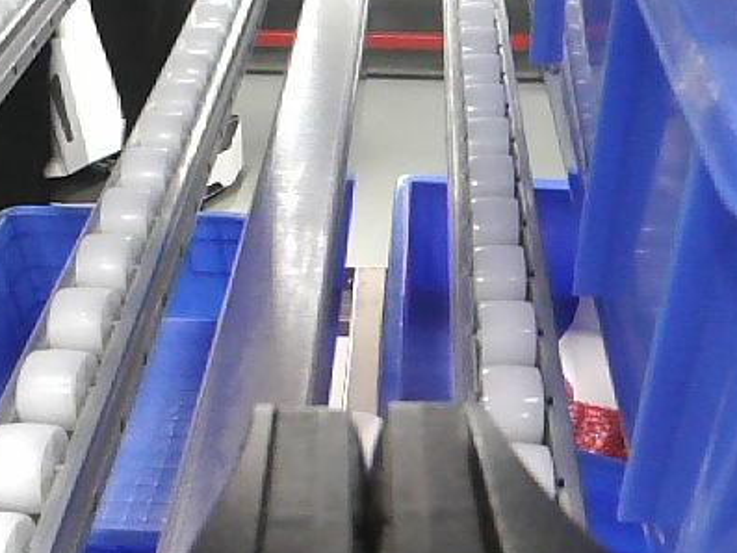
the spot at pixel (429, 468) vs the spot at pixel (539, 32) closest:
spot at pixel (429, 468)
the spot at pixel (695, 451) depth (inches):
9
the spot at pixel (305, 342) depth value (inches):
13
